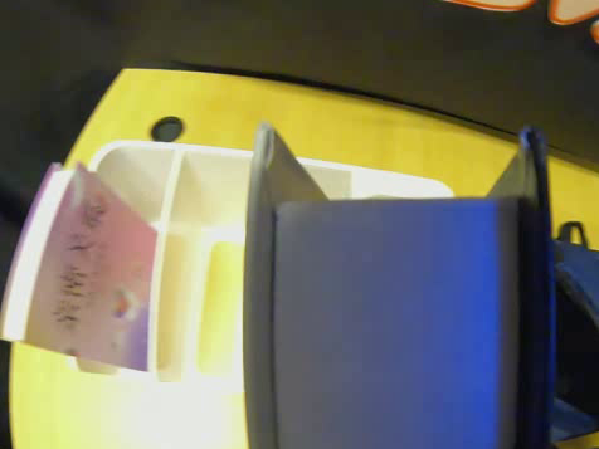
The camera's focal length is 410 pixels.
> How do point (285, 115) and point (233, 224) compare, which is closer to the camera?
The nearer one is point (233, 224).
> From the camera, how far is the pink-and-white book near (81, 282)? In m, please. Round it.
The depth is 0.30 metres.
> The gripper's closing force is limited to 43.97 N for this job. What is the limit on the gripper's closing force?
43.97 N
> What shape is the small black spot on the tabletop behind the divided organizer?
Round
> Depth estimate for point (262, 253), please. In m, please. Round it.
Approximately 0.08 metres.
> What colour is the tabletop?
The tabletop is yellow.
> Which is closer to where the photo was taken from, point (230, 131) or the white bookshelf near (190, 250)?
The nearer one is the white bookshelf near (190, 250).
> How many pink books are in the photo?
One
